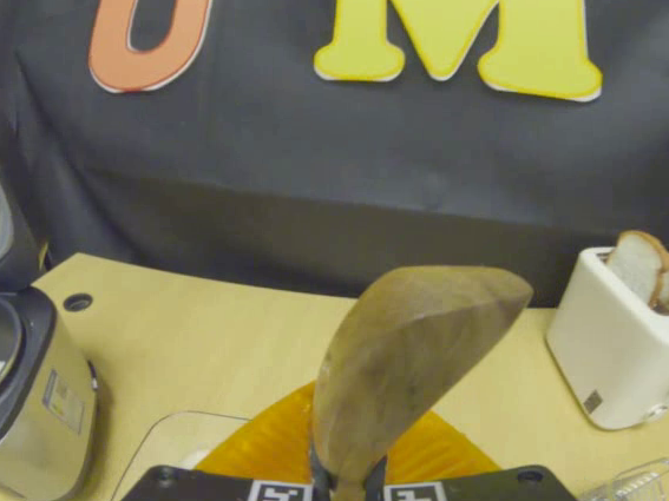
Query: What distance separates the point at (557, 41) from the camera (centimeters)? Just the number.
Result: 32.5
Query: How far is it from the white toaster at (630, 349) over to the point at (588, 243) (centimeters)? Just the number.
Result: 19.6
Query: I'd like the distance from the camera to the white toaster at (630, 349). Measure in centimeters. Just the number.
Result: 28.1
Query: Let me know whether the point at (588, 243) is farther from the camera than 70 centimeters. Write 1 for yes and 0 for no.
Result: 0
